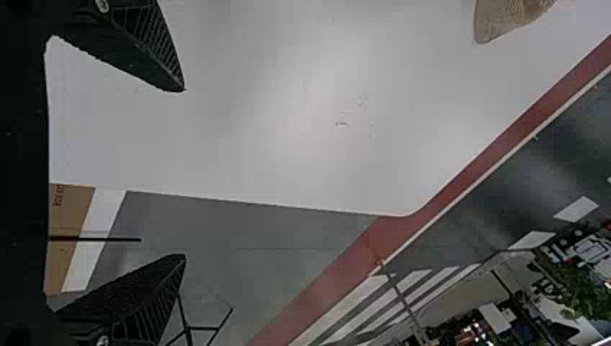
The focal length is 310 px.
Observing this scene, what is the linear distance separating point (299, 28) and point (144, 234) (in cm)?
151.5

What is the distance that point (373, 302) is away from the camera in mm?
4432

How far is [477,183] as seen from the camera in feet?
9.45

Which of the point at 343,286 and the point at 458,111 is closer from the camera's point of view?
the point at 458,111

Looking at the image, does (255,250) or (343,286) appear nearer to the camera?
(255,250)

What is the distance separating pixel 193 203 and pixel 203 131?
50.69 inches

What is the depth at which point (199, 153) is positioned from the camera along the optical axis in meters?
0.30

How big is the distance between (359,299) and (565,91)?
308.3 centimetres

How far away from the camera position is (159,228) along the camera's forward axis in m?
1.50

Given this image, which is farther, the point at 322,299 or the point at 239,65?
the point at 322,299

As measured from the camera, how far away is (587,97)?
251.0 cm

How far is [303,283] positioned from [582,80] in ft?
8.93

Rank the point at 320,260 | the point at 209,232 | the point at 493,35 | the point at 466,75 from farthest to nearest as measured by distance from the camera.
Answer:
the point at 320,260 → the point at 209,232 → the point at 466,75 → the point at 493,35

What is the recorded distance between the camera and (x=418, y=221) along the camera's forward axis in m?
2.94

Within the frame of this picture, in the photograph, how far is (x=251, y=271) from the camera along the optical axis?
227.8 cm

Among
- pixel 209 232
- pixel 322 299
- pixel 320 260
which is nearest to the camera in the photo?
pixel 209 232

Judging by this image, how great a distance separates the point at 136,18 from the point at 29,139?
6.0 cm

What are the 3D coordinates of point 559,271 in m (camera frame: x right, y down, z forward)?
(5.579, 2.237, 6.928)

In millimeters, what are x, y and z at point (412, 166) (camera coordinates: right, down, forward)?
(157, -8, 478)

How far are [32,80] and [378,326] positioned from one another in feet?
21.64

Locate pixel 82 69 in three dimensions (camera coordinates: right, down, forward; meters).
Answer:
(-0.153, -0.068, 0.208)

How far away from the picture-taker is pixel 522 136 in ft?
8.34

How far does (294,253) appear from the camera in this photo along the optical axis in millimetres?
2348
